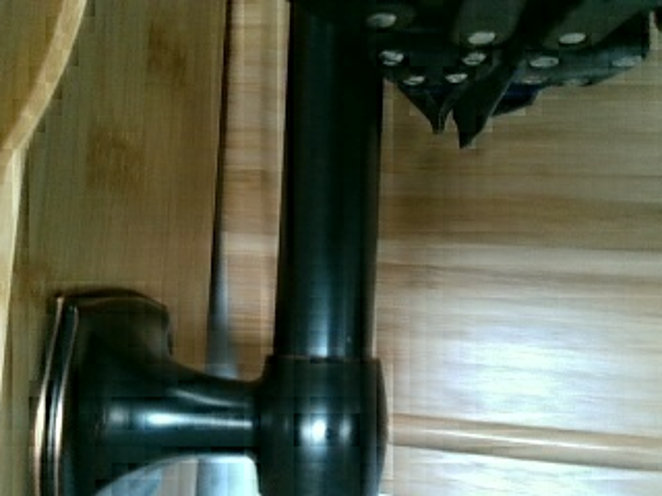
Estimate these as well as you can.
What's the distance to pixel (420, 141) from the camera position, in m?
0.210 meters or so.

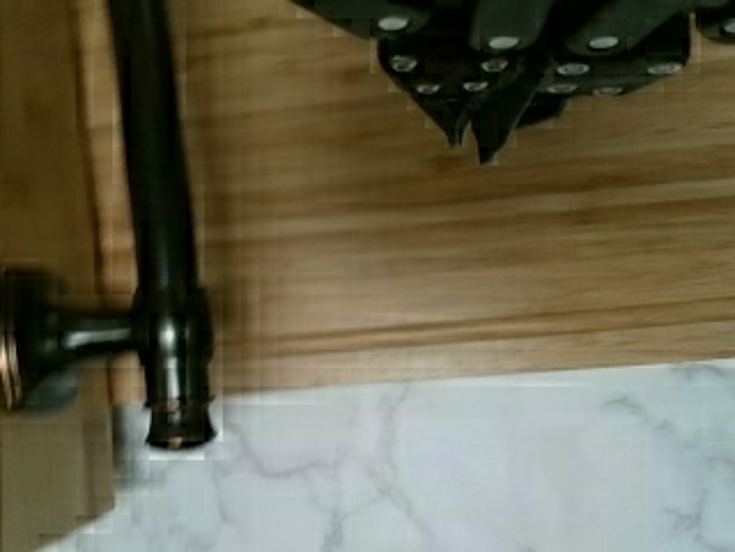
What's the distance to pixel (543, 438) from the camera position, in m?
0.326 meters or so.

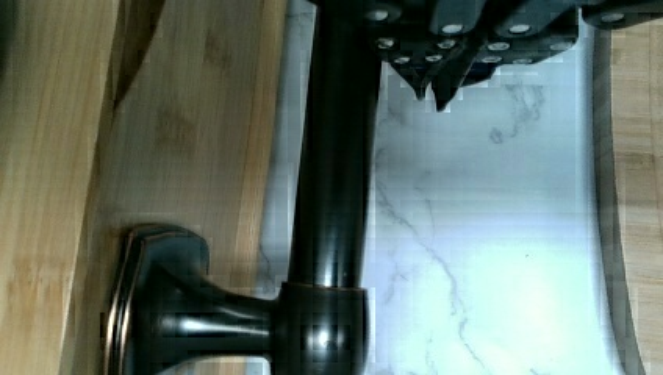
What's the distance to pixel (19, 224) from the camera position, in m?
0.097 meters or so.

